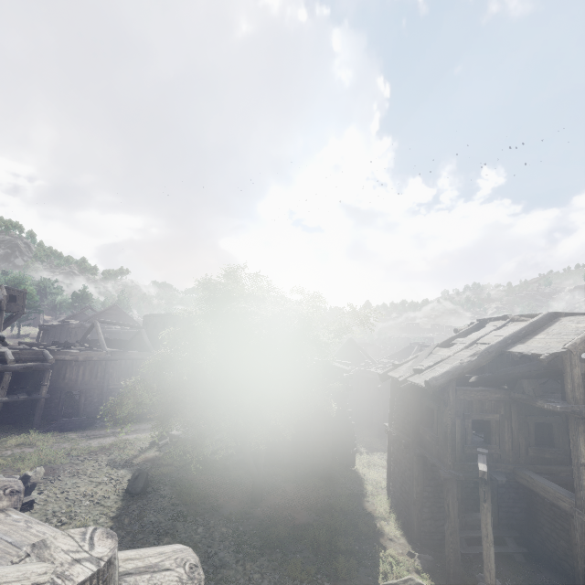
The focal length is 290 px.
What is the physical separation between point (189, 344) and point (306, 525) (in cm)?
968

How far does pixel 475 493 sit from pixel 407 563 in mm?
6929

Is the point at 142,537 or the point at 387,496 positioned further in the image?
the point at 387,496

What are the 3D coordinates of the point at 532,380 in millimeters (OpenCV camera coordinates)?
(8453, 3108, 10305)

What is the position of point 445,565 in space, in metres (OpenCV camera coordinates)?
(5.76, 10.26, 11.00)

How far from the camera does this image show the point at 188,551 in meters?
2.46

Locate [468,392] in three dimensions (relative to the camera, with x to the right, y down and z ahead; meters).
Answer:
(6.65, 3.79, 11.06)

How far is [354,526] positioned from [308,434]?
9.09 meters

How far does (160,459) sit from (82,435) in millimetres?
7265

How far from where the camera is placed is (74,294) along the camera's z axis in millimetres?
64438

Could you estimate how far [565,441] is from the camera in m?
11.0

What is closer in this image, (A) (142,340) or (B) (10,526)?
(B) (10,526)

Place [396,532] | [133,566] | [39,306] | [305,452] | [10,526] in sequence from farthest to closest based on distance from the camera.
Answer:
1. [39,306]
2. [305,452]
3. [396,532]
4. [10,526]
5. [133,566]

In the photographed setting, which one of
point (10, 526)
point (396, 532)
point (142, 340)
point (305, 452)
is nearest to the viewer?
point (10, 526)

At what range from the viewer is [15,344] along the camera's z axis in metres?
45.3

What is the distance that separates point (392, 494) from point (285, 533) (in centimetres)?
587

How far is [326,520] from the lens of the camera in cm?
1309

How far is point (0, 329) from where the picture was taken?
3369cm

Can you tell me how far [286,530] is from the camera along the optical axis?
476 inches

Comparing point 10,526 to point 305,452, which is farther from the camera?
point 305,452

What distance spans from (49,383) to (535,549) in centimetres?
3264

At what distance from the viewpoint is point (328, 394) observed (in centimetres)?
1809

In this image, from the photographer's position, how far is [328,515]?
13758mm
